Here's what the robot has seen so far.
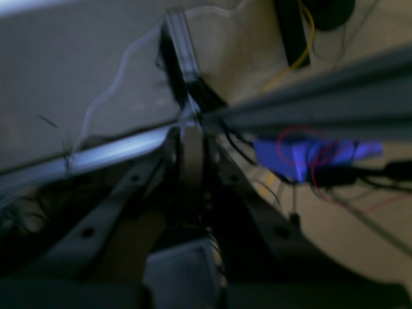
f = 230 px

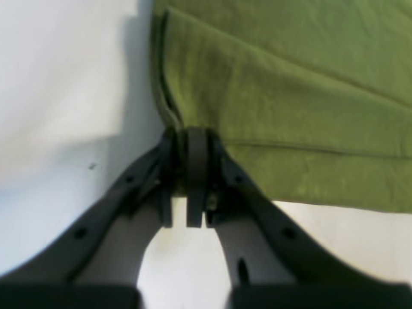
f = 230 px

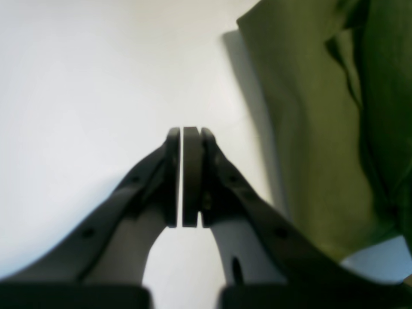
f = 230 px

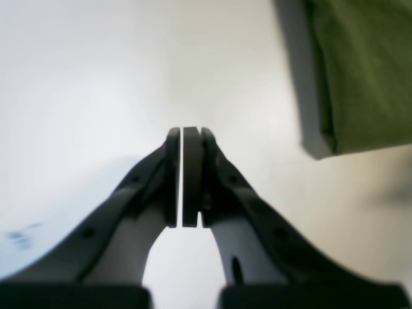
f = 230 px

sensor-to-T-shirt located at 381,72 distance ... 17 cm
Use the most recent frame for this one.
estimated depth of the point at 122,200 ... 7 cm
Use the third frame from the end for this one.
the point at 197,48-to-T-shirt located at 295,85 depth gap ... 3 cm
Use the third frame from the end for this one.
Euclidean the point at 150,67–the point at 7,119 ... 7 cm
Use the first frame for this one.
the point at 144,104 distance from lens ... 37 cm
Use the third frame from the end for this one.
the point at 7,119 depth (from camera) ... 9 cm
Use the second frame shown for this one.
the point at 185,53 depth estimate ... 12 cm
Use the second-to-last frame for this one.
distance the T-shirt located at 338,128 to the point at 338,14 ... 9 cm
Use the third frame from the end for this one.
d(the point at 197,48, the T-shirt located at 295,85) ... 7 cm
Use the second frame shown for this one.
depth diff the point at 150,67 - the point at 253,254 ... 5 cm
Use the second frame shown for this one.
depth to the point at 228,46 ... 13 cm
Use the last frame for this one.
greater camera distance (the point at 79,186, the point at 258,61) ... the point at 258,61
